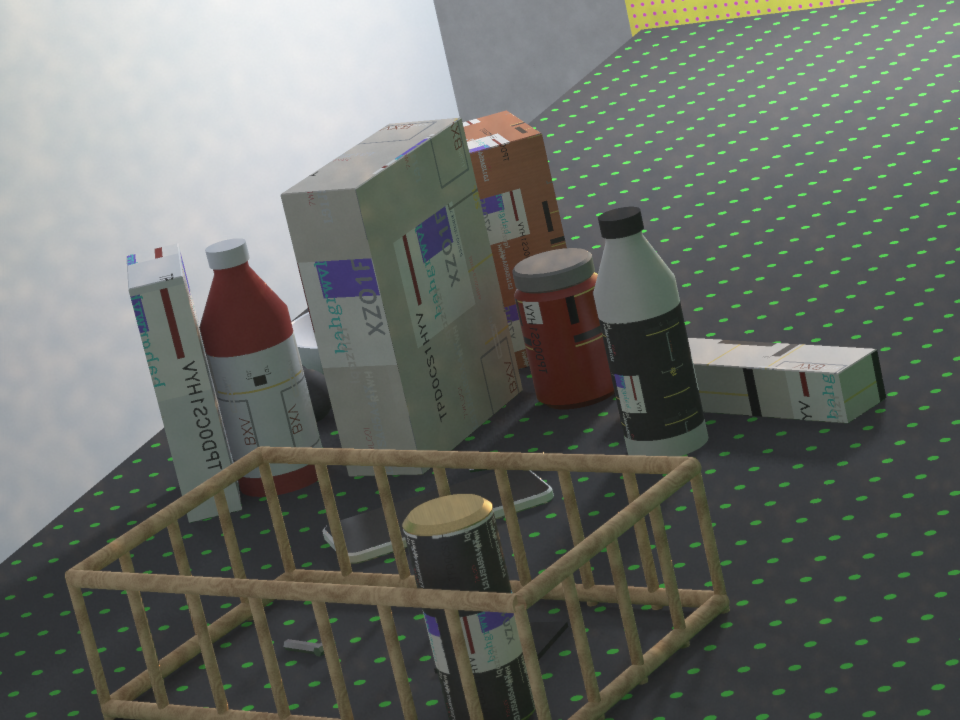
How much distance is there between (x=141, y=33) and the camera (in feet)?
10.24

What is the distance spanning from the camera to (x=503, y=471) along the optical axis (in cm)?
208.3

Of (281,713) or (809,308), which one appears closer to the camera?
(281,713)

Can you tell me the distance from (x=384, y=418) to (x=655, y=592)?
1.278 feet

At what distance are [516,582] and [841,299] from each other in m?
0.55

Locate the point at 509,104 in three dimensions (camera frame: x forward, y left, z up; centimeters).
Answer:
(541.7, -4.8, 41.7)

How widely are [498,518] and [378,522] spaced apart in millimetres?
85

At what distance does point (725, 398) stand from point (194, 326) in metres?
0.38

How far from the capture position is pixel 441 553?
6.204ft

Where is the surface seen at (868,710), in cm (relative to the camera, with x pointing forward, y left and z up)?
(185.0, -21.7, -19.6)

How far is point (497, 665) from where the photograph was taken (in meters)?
1.91

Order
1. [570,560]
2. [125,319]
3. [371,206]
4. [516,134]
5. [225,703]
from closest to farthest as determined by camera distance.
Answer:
[570,560], [225,703], [371,206], [516,134], [125,319]

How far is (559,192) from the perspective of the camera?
303.8 centimetres

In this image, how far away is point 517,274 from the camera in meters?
2.43

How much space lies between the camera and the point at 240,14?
10.827ft

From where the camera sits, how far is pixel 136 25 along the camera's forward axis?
3.12 m

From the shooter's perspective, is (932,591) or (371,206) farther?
(371,206)
